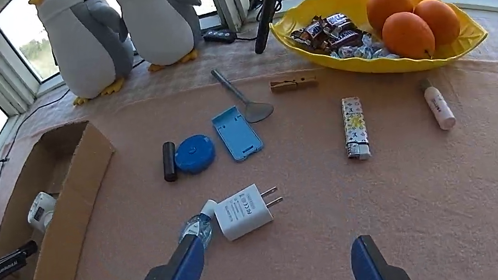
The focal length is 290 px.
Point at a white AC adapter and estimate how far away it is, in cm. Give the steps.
Position in the image: (242, 212)
Opposite edges: (239, 191), (258, 227)
Size in the image = sqrt((258 - 239)^2 + (227 - 191)^2) = 41 px
Actual size ≈ 3.8 cm
Depth = focal length * actual size / size in the image = 290 * 3.8 / 41 = 26.9 cm
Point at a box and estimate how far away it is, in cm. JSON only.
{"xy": [58, 166], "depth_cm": 40.3}
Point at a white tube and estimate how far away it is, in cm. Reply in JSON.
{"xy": [443, 114], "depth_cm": 27.0}
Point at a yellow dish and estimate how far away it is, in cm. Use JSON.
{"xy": [348, 1], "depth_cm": 40.8}
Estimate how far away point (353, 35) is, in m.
0.37
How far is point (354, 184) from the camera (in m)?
0.27
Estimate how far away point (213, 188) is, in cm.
30.8
